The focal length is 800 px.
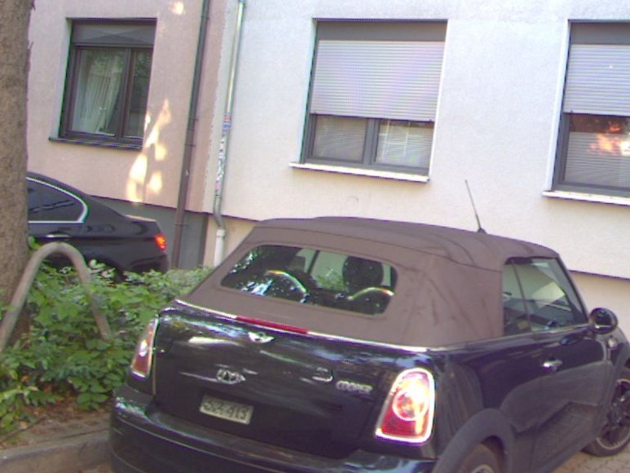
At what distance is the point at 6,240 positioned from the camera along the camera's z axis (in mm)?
4812

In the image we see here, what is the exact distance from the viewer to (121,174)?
1328 cm

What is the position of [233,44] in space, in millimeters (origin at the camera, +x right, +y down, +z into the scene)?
(-1084, -2614, 11916)

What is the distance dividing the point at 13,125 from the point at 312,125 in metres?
6.67

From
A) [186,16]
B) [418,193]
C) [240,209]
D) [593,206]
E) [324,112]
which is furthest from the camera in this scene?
[186,16]

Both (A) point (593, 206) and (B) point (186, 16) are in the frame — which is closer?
(A) point (593, 206)

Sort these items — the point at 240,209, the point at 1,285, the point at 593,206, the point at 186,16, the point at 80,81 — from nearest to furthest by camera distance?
the point at 1,285 → the point at 593,206 → the point at 240,209 → the point at 186,16 → the point at 80,81

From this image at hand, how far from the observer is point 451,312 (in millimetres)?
3279

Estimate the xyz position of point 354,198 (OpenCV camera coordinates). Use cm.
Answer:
(52, -47, 1050)

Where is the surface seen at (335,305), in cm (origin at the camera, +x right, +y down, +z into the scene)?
(9, 28, 341)

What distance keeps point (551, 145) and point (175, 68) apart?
617cm

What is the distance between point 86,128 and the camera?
580 inches

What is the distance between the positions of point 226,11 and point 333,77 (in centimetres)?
211

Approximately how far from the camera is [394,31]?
33.9 ft

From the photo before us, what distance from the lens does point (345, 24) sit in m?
10.8

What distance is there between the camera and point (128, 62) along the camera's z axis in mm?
16080

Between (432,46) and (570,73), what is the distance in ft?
6.31

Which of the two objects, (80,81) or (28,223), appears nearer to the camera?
(28,223)

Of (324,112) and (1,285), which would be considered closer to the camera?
(1,285)

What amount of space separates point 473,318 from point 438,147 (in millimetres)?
6509

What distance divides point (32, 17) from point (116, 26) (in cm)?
928

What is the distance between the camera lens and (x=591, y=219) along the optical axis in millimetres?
8459

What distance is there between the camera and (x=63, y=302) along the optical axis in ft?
16.6
